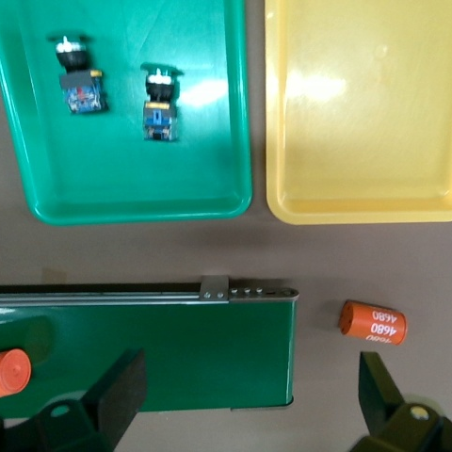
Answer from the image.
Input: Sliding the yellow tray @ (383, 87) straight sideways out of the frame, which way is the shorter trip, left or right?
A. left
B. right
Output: B
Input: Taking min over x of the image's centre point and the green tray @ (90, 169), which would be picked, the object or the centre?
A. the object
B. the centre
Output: A
